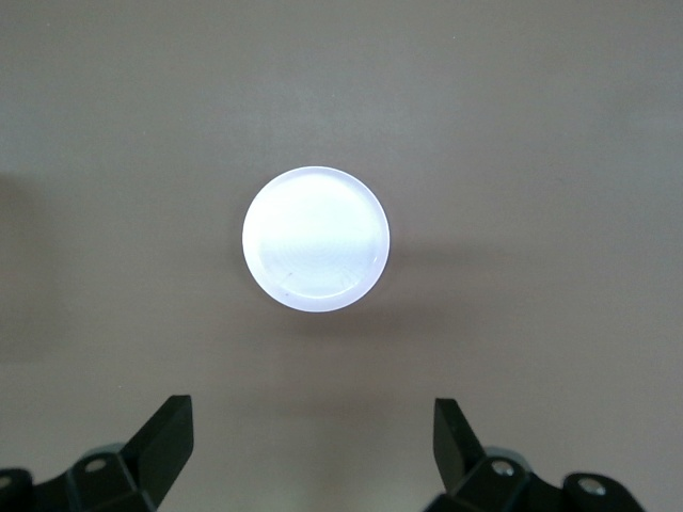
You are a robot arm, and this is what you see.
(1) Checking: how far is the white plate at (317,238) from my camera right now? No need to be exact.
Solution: 0.52 metres.
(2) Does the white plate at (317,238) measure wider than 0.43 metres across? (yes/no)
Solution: No.
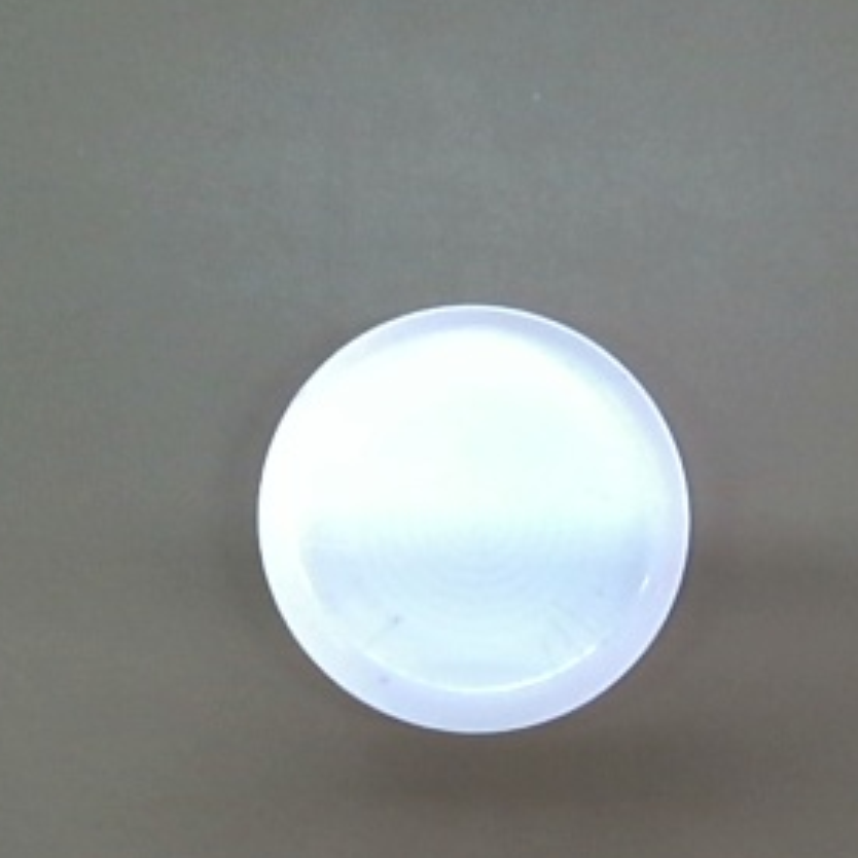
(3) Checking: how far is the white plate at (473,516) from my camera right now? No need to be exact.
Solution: 0.52 metres.
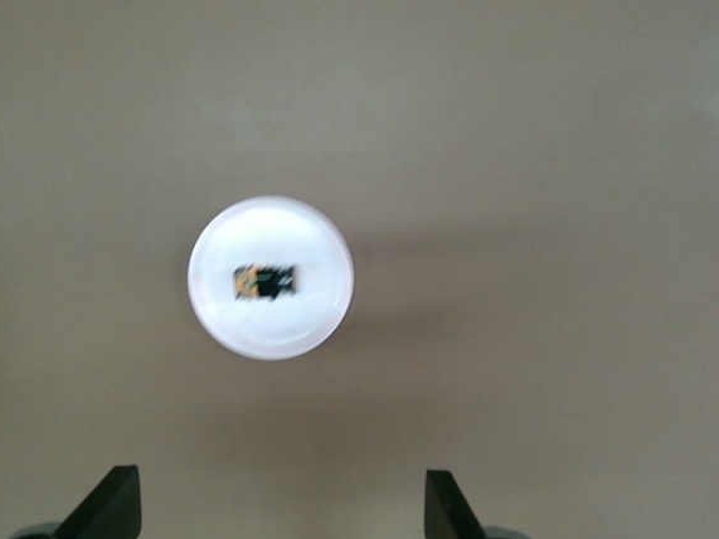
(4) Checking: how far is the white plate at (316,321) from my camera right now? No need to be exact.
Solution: 0.57 metres.
